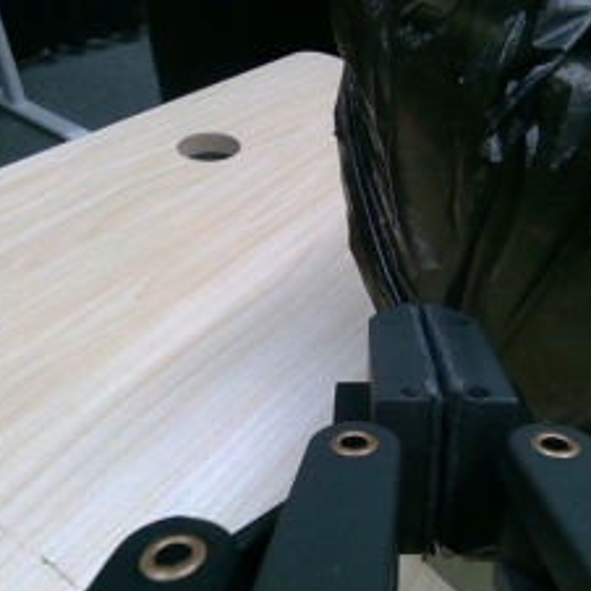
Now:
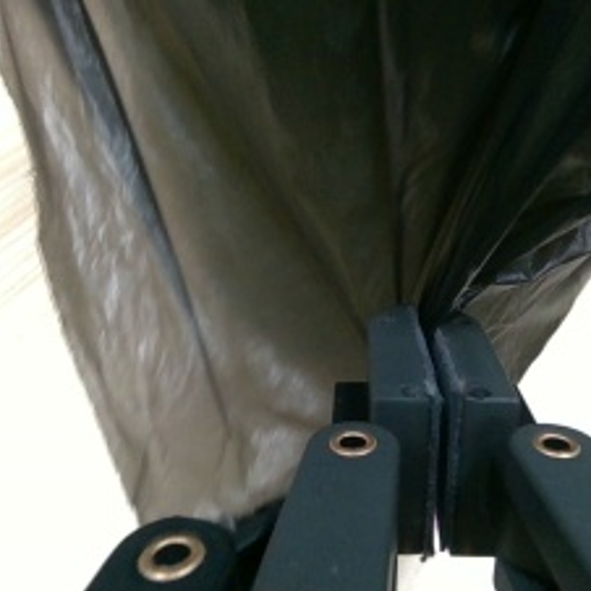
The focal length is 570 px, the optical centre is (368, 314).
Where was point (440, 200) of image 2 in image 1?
moved
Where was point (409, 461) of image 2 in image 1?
on the gripper
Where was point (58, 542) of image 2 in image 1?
out of view
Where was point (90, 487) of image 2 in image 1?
out of view
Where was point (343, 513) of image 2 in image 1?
on the gripper
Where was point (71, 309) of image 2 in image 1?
hidden
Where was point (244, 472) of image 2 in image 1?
out of view
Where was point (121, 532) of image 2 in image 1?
out of view
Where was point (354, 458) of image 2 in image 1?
on the gripper
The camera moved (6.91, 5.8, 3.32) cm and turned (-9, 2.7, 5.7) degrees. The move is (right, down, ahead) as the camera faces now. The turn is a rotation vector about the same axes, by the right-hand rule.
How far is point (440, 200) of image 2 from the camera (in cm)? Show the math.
Same point in image 1: it moved, so can't triangulate
Depth by eye ~ 9.4 cm
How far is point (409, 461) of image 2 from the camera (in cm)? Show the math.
Same point in image 1: it moves with the camera, so can't triangulate
Depth by eye ~ 8.0 cm
